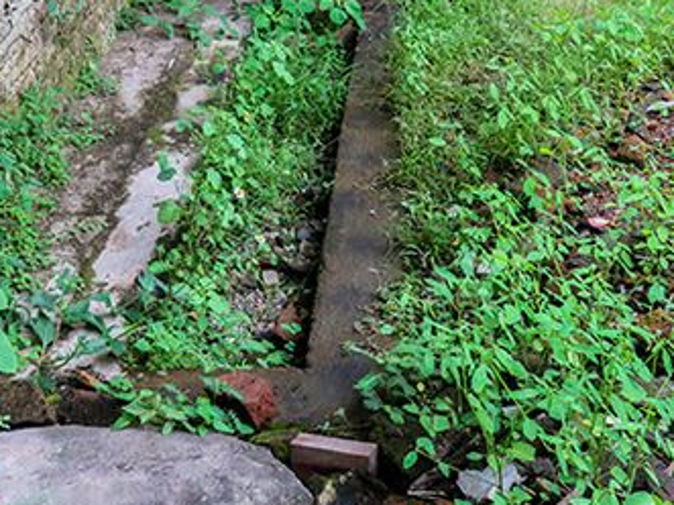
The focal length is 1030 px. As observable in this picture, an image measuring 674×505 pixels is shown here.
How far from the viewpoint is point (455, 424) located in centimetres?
234

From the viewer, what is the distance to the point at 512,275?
276cm

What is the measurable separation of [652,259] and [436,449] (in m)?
0.94

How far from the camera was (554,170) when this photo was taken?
3.34m

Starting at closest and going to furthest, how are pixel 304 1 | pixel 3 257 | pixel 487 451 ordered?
pixel 487 451, pixel 3 257, pixel 304 1

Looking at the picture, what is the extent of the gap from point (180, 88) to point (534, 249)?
1.57 metres

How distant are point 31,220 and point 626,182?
181 centimetres

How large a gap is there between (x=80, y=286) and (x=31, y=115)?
2.66 ft

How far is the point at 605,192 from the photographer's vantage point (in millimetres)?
3260

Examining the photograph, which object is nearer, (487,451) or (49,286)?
(487,451)

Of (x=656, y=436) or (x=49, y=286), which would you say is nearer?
(x=656, y=436)

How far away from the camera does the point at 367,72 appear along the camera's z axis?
13.0ft

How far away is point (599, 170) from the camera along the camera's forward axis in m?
3.31

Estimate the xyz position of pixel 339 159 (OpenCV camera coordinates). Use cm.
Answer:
(0, -31, 346)

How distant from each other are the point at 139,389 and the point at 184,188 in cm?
94

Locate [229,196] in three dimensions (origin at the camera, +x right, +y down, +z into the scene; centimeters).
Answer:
(-34, -17, 316)

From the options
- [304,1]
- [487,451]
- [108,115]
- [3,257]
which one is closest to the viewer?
[487,451]

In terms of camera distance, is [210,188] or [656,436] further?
[210,188]

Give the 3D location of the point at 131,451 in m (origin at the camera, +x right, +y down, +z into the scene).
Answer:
(-0.45, 0.43, 2.23)

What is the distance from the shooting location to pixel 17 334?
8.37 feet

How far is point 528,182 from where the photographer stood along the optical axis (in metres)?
3.08

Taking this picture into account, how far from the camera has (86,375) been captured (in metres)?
2.50

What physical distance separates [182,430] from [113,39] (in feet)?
7.46
